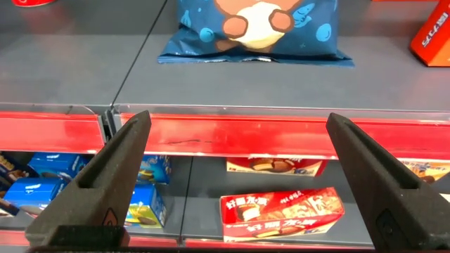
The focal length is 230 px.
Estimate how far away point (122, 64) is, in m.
0.257
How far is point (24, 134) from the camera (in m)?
0.224
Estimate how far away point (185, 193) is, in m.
0.582
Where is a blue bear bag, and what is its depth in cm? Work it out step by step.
Pixel: (282, 31)
Opposite edges: (178, 30), (336, 32)
Apparent span = √((336 − 178)² + (32 − 30)²) = 158 px
Actual span ≈ 16.5 cm
Distance from the camera = focal length × actual span / apparent span = 230 × 16.5 / 158 = 24.0 cm
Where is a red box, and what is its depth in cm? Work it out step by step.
Pixel: (285, 213)
Opposite edges: (222, 219), (343, 209)
Apparent span = √((343 − 222)² + (219 − 209)²) = 121 px
Actual span ≈ 23.7 cm
Distance from the camera = focal length × actual span / apparent span = 230 × 23.7 / 121 = 45.0 cm
